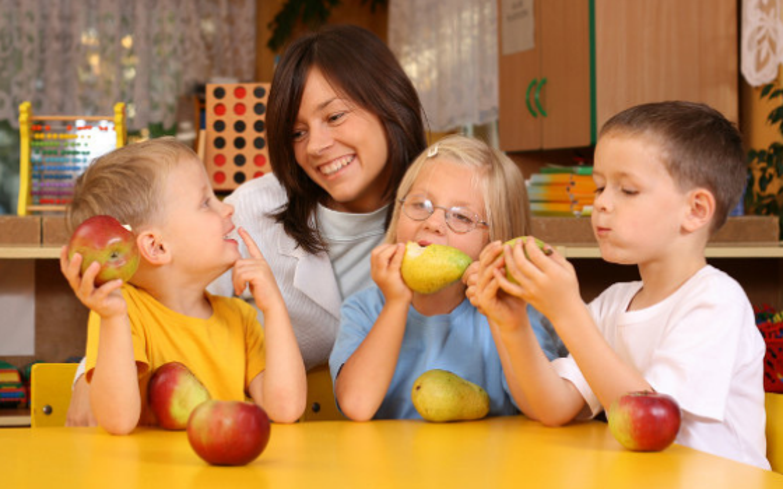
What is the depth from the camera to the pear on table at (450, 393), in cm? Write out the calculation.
Opposite edges: (410, 395), (488, 396)
Physical span across the line of sight ≈ 10.9 cm
Apparent span = √((488 − 410)² + (396 − 395)²) = 78 px
Focal length ≈ 930 px
Distance from the camera = focal length × physical span / apparent span = 930 × 10.9 / 78 = 130.0 cm
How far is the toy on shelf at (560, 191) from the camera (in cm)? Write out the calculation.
Opposite edges: (526, 189), (595, 189)
Physical span across the line of sight ≈ 22.4 cm
Apparent span = 595 − 526 = 69 px
Distance from the camera = focal length × physical span / apparent span = 930 × 22.4 / 69 = 301.9 cm
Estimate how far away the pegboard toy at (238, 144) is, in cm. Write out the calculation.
Opposite edges: (234, 82), (234, 189)
Physical span across the line of sight ≈ 34.8 cm
Apparent span = 189 − 82 = 107 px
Distance from the camera = focal length × physical span / apparent span = 930 × 34.8 / 107 = 302.5 cm
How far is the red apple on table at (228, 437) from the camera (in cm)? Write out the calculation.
Opposite edges: (186, 433), (270, 433)
Physical span across the line of sight ≈ 8.5 cm
Apparent span = 270 − 186 = 84 px
Distance from the camera = focal length × physical span / apparent span = 930 × 8.5 / 84 = 94.1 cm
